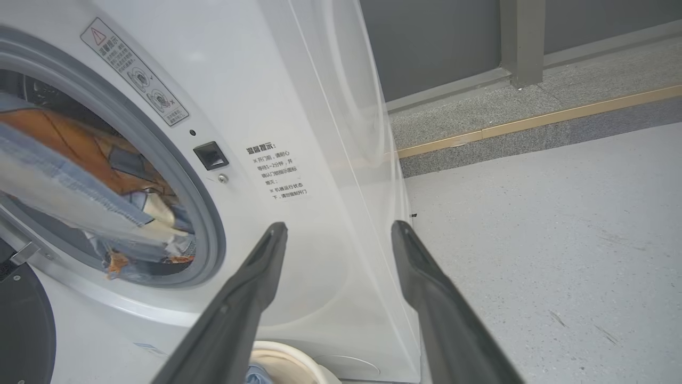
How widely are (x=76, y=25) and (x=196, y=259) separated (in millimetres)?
260

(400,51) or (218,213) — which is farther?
(400,51)

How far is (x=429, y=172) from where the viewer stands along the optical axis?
38.31 inches

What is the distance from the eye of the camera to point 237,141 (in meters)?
0.196

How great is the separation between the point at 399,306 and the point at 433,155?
2.346 feet

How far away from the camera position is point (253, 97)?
17.4cm

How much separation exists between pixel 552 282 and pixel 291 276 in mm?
576

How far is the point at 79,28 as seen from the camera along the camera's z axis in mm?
180

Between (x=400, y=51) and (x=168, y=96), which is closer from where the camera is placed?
(x=168, y=96)

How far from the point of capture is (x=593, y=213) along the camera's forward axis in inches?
25.01

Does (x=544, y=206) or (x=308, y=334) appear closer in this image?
(x=308, y=334)

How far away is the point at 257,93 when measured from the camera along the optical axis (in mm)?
172

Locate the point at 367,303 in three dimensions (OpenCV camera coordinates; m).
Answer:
(0.032, 0.109, 0.312)

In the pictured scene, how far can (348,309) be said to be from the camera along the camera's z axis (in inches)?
12.91

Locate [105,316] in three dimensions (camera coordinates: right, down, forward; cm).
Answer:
(-47.1, 21.0, 50.8)

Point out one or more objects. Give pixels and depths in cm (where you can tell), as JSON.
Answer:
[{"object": "washing machine door", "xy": [24, 325]}, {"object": "yellow strip", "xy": [533, 120], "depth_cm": 80.8}]

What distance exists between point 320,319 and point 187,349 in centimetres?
31.5

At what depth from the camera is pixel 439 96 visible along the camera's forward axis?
1.144 meters
